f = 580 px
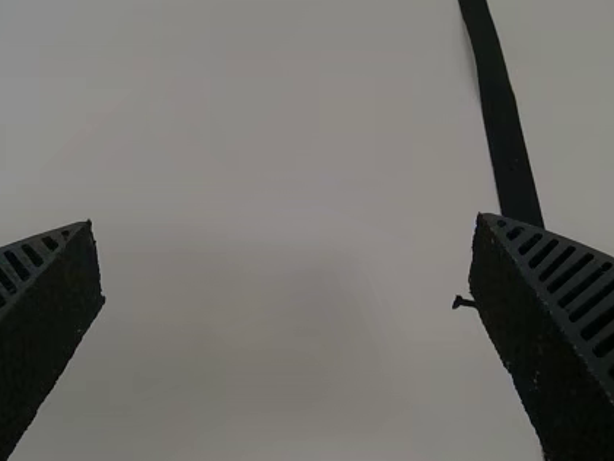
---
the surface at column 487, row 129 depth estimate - 38.3cm
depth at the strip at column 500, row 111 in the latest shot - 39.4cm
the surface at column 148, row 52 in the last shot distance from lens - 44.1cm
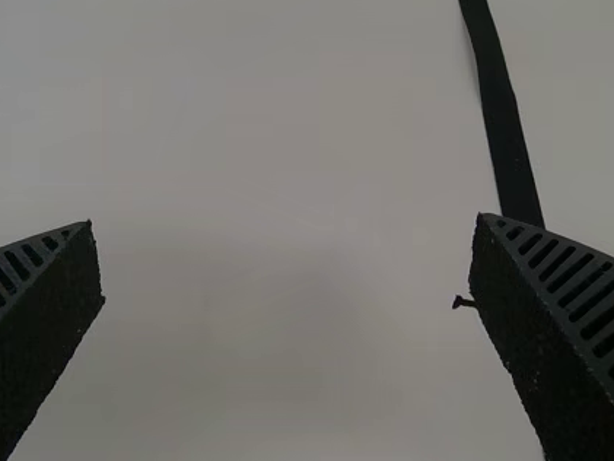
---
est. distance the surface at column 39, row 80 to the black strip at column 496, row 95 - 33.1cm
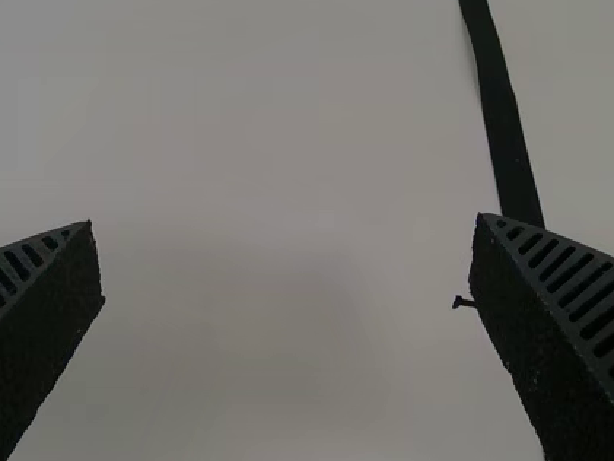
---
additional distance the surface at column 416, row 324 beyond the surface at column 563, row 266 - 20.2cm
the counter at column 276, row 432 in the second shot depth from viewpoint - 26.5cm
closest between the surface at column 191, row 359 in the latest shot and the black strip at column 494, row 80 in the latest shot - the surface at column 191, row 359 in the latest shot
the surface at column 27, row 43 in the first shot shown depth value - 45.2cm
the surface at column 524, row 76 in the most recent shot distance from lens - 41.7cm
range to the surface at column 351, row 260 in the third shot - 32.2cm
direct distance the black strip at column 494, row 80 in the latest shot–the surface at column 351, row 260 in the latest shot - 19.1cm
